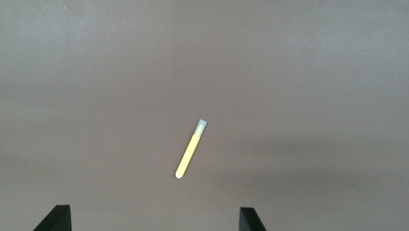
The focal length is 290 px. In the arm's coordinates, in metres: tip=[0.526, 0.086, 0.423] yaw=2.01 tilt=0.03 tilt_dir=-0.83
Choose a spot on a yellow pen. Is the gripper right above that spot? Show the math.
Yellow pen: at (190, 149)
Where the gripper would land: (174, 112)
Gap right in the picture ≈ 0.032 m
Gap up in the picture ≈ -0.077 m
Picture right, in the arm's axes = (cos(yaw), sin(yaw)) = (cos(2.01), sin(2.01)) = (-0.425, 0.905)
Picture up, in the arm's axes = (-sin(yaw), cos(yaw)) = (-0.905, -0.425)
Move = gap right × picture right + gap up × picture up = 0.032 × (-0.425, 0.905) + (-0.077) × (-0.905, -0.425) = (0.056, 0.062) m
Target = tip + move = (0.526, 0.086) + (0.056, 0.062) = (0.582, 0.148) m
Length of the move = √(0.056² + 0.062²) = 0.084 m
Lined up (within 0.02 m)? 0.084 ≥ 0.02, so no
